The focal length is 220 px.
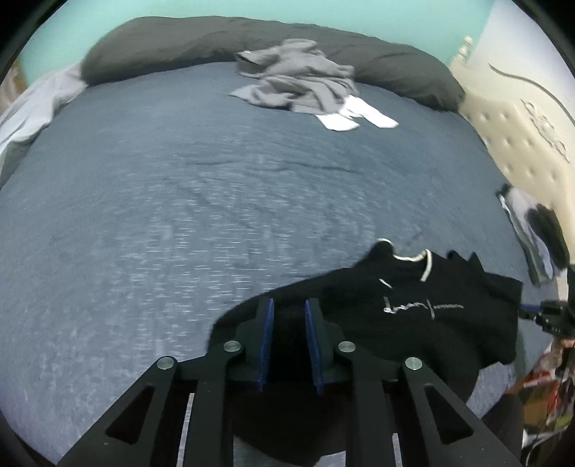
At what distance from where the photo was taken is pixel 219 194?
13.10 inches

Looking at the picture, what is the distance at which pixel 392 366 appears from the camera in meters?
0.070

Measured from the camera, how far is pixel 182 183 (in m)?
0.331

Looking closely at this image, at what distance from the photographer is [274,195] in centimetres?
35.2

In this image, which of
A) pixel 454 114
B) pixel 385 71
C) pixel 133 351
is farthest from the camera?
pixel 454 114

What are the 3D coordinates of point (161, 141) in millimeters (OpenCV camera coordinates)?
(-267, -211, 374)

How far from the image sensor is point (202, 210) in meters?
0.313

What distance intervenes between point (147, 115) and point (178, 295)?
1.603 feet

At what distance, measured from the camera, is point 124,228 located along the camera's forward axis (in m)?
0.272

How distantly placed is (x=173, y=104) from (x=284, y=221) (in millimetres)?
477

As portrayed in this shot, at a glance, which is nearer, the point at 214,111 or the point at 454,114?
the point at 214,111

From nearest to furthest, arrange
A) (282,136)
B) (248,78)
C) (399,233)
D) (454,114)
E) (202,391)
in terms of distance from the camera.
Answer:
(202,391)
(399,233)
(282,136)
(248,78)
(454,114)

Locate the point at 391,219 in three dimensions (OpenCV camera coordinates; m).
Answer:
(0.193, -0.043, 0.380)

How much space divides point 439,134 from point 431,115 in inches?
8.03

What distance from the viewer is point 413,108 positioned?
2.440 feet

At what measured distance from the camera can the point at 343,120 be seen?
520mm

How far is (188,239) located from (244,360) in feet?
0.814

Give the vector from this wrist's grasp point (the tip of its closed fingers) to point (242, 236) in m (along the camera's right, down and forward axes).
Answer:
(-0.065, -0.042, 0.175)

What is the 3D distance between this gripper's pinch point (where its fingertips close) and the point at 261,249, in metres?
0.178

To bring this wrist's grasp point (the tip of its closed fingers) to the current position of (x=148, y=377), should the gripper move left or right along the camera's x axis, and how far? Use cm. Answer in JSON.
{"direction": "left", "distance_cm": 5.0}

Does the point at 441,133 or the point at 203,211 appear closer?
the point at 203,211

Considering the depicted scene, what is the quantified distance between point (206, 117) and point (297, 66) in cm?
37.3

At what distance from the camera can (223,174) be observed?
14.00 inches

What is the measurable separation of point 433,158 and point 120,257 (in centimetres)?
81.4

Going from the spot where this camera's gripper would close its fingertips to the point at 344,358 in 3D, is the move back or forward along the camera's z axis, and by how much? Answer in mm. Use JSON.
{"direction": "back", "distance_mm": 57}

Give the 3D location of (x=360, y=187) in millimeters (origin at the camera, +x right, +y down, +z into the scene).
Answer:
(140, -105, 403)
